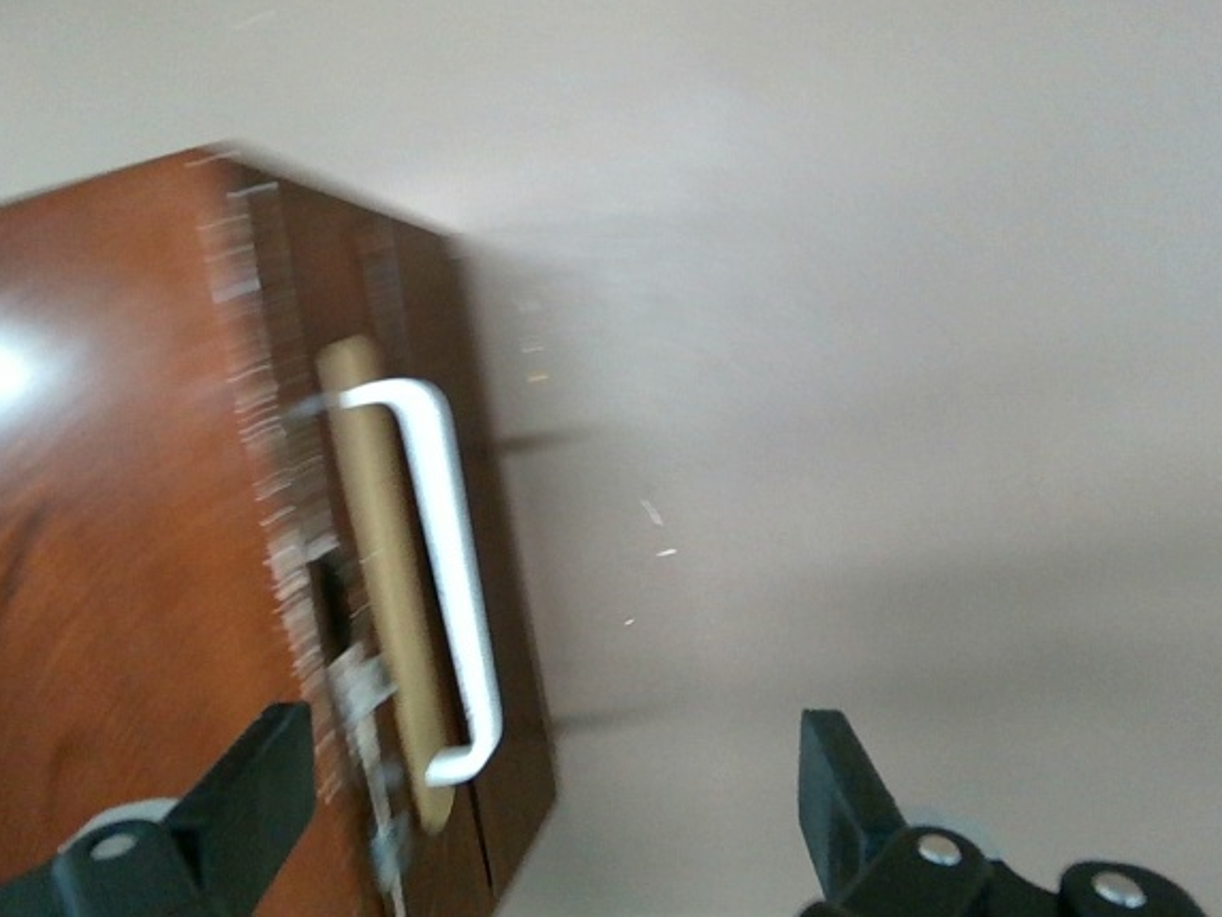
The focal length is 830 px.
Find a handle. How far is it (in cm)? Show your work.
Pixel: (445, 556)
Edges: (388, 380), (480, 773)
Apparent size = sqrt((480 - 388)**2 + (773 - 380)**2) = 404 px
Real size ~ 16.2 cm
Distance from the camera = focal length * real size / apparent size = 830 * 16.2 / 404 = 33.3 cm
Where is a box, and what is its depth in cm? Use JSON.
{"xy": [90, 535], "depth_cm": 30.4}
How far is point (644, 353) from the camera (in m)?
0.472
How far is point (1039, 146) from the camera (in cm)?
42.2
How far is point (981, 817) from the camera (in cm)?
44.7
